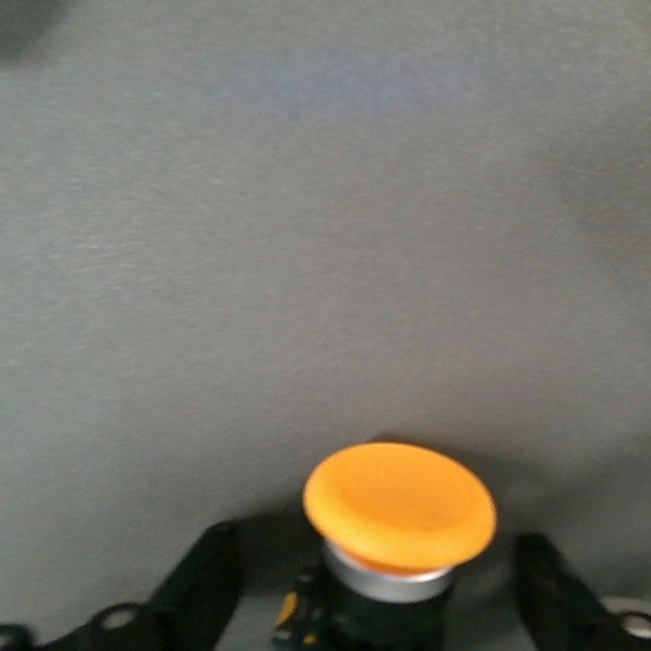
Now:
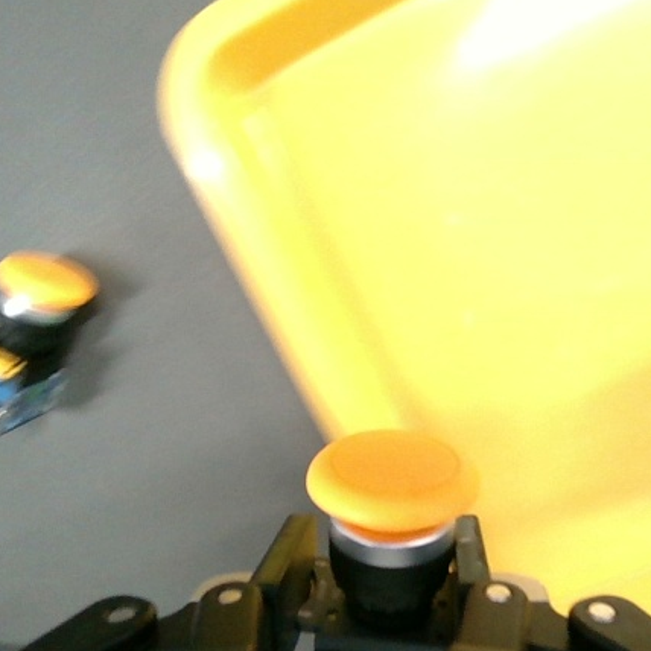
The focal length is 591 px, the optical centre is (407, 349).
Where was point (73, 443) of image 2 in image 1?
[49, 156]
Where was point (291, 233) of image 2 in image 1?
out of view
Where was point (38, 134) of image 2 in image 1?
out of view
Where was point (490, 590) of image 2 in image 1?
on the gripper
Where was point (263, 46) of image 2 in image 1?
out of view
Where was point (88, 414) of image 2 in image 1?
[77, 71]
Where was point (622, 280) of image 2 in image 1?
out of view
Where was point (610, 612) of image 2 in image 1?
on the gripper
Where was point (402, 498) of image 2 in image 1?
moved
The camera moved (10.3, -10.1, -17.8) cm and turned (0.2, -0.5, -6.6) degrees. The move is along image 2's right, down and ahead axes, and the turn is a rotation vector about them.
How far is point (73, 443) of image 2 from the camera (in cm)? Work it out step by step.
Match in image 1: (49, 156)
Lens distortion: small
With the camera's turn undone = (49, 156) rotated by (-0.2, 0.5, 6.6) degrees = (81, 120)
Disparity in y = 120 − 443 = -323 px
Pixels from centre = 120 − 349 = -229 px
Depth = (focal length × move down − pixels from centre × move ahead) / disparity = (591 × (-10.1) − (-229) × (-17.8)) / (-323) = (-5969.1 − 4076.2) / (-323) = -10045.3 / (-323) = 31.1 cm
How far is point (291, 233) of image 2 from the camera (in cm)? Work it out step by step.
Match in image 1: out of view, so can't triangulate
Depth by eye ≈ 26.2 cm
